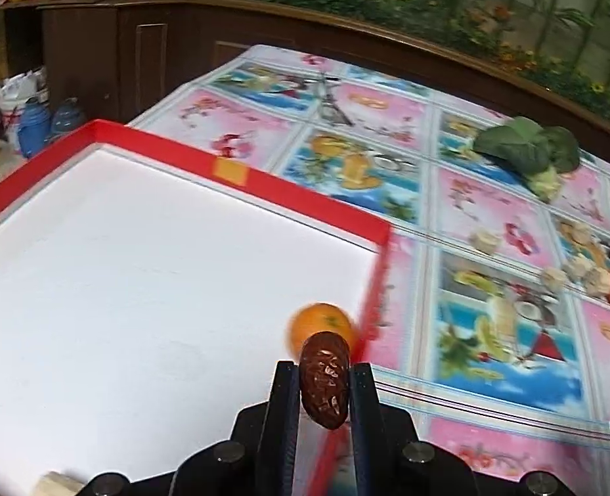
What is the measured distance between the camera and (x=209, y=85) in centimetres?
44.1

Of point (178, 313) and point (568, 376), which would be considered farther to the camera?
point (568, 376)

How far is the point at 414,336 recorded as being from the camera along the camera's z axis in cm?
23.5

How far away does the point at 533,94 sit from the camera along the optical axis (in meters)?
1.037

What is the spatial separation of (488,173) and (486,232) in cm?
15.1

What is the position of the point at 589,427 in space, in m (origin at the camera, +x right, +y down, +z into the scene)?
(0.186, 0.115, 0.197)

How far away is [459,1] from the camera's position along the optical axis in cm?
102.7

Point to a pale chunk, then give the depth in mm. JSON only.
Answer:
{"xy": [55, 489], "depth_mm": 111}

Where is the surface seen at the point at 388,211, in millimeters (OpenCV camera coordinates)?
(68, -30, 328)

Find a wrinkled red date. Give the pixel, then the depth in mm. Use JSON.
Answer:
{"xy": [324, 380], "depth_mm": 107}

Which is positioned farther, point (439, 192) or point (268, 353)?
point (439, 192)

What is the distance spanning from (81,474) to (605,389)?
0.327 meters

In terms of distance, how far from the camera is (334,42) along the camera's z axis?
112.7 centimetres

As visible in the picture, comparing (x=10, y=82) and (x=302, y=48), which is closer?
(x=302, y=48)

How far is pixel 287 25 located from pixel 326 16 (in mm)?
124

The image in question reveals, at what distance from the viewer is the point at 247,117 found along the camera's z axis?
1.338ft

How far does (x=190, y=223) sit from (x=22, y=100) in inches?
63.13

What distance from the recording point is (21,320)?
17.7 cm

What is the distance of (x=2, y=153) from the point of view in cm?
149.4

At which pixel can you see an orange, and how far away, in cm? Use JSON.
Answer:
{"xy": [318, 320], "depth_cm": 19.1}
